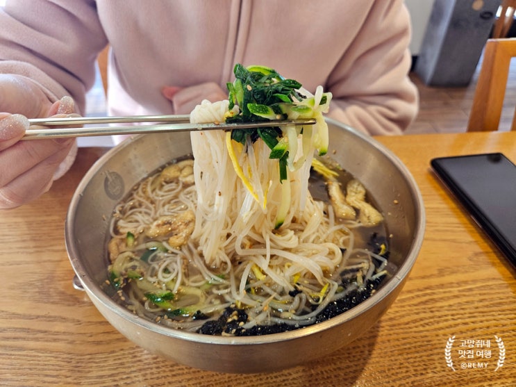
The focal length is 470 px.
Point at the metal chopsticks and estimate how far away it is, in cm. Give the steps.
Location: (137, 130)
Opposite edges: (26, 132), (314, 121)
Span in pixels = sqrt((314 - 26)^2 + (132 - 121)^2) = 288 px
Actual span: about 15.7 cm
Depth = focal length * actual span / span in pixels = 470 * 15.7 / 288 = 25.6 cm
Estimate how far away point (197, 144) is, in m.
0.30
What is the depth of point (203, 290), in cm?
29.7
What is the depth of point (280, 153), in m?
0.27
